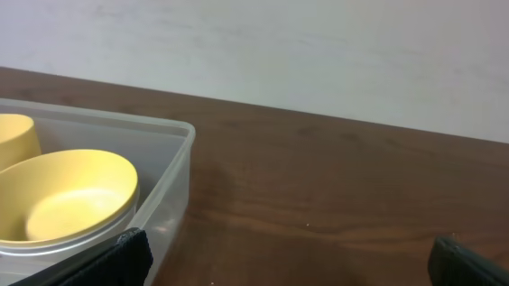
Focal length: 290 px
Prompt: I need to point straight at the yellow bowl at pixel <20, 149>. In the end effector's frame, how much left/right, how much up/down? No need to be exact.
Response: 25cm to the left, then 4cm down

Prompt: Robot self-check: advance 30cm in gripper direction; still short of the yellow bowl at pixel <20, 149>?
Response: no

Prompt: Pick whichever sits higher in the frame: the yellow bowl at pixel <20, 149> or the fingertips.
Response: the yellow bowl at pixel <20, 149>

